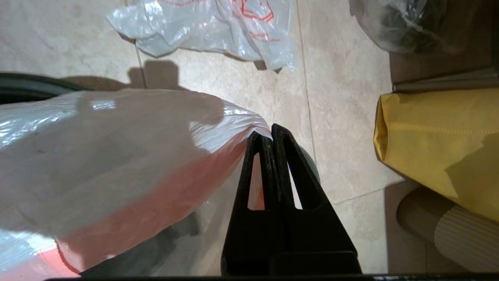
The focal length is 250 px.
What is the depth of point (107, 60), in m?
0.41
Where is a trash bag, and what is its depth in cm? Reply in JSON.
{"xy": [414, 26], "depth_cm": 46.7}
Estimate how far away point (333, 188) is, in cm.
56.3
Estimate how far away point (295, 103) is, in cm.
50.7
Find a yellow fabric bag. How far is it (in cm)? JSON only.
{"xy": [437, 129], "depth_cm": 44.5}
